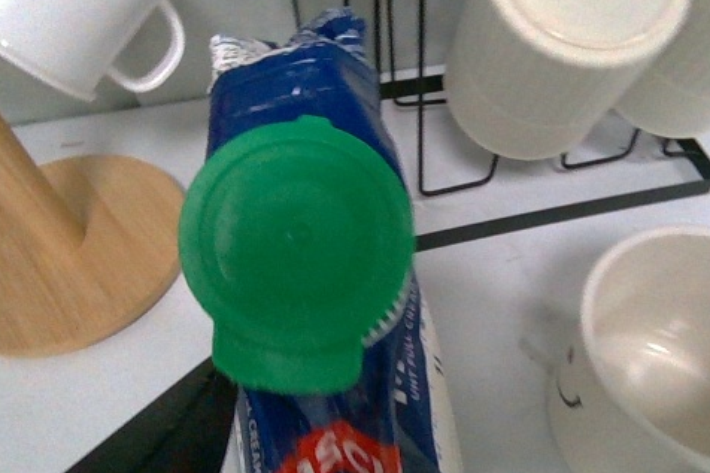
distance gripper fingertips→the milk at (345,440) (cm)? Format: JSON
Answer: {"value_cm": 2.5}
